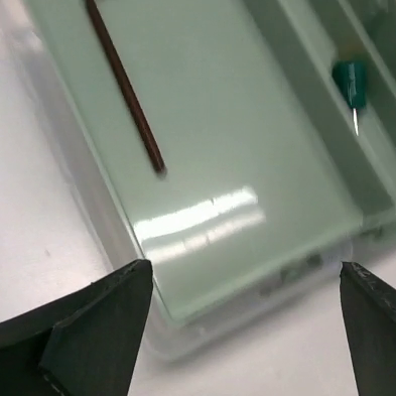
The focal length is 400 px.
How far must the fingertips go to be at the green-handled screwdriver at x=351, y=81?
1) 55.3 inches 2) 119.7 inches 3) 25.6 inches 4) 11.8 inches
Answer:
4
